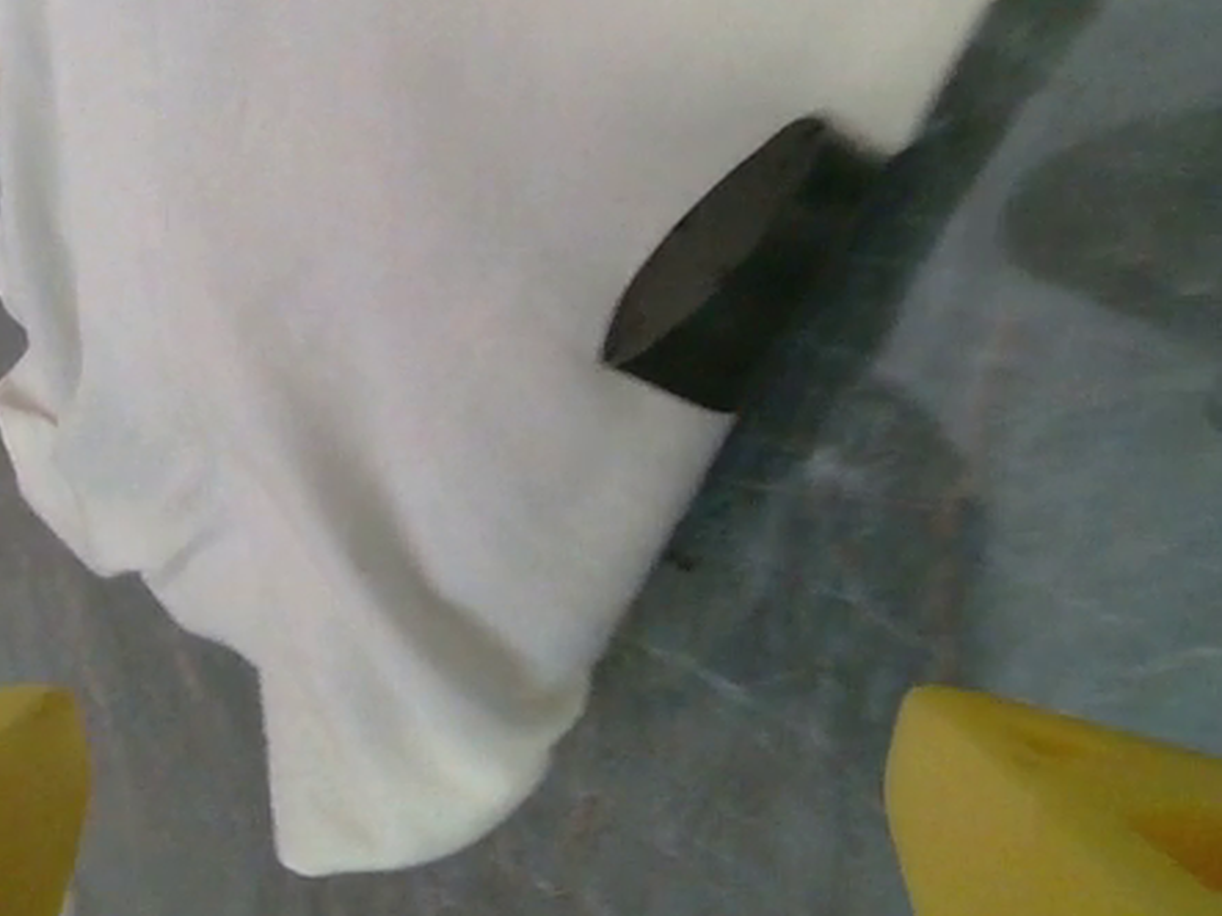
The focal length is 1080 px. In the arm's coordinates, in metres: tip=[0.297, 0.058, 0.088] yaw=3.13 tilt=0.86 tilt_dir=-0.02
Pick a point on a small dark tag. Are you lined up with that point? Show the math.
Small dark tag: at (721, 271)
Going straight down, the gripper lands at: (919, 446)
Gap right in the image: about -0.011 m
Gap up in the image: about 0.029 m
Image right, in the arm's axes = (cos(yaw), sin(yaw)) = (cos(3.13), sin(3.13)) = (-1.000, 0.012)
Image up, in the arm's axes = (-sin(yaw), cos(yaw)) = (-0.012, -1.000)
Move = gap right * image right + gap up * image up = -0.011 * (-1.000, 0.012) + 0.029 * (-0.012, -1.000) = (0.011, -0.029) m
Target = tip + move = (0.297, 0.058) + (0.011, -0.029) = (0.308, 0.029) m
Length of the move = sqrt(0.011^2 + (-0.029)^2) = 0.031 m
Lined up (within 0.02 m)? 0.031 >= 0.02, so no
